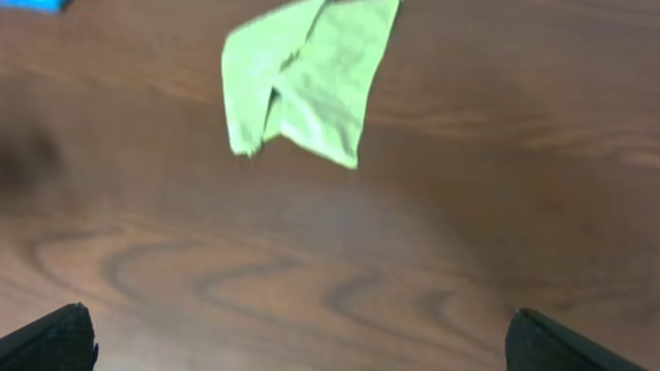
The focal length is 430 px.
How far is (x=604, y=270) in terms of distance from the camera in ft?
1.47

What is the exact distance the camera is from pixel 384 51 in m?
0.56

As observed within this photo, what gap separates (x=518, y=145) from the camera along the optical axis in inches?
19.96

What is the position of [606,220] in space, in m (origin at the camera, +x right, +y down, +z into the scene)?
(0.290, 0.037, 0.471)

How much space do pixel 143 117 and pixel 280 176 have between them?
190 millimetres

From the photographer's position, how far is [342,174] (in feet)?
1.58

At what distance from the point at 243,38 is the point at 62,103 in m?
0.24

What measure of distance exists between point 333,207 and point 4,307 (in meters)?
0.35

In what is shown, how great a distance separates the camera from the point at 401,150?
499mm

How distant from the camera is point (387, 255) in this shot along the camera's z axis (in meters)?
0.45

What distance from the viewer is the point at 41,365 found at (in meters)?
0.07

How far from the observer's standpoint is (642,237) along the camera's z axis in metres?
0.47

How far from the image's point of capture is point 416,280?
437mm

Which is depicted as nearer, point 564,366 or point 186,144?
point 564,366

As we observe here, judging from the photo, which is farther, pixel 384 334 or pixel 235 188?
pixel 235 188

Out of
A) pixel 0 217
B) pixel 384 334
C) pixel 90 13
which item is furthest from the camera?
pixel 90 13

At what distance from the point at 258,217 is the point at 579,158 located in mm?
366

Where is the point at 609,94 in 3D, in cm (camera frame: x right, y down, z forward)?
(33.7, -11.1, 54.1)

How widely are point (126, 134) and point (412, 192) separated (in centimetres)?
34.2

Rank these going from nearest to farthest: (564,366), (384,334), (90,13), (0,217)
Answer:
(564,366)
(384,334)
(0,217)
(90,13)

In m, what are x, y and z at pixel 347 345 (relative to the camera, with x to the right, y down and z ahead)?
(0.016, 0.152, 0.408)

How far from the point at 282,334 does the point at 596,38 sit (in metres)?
0.54
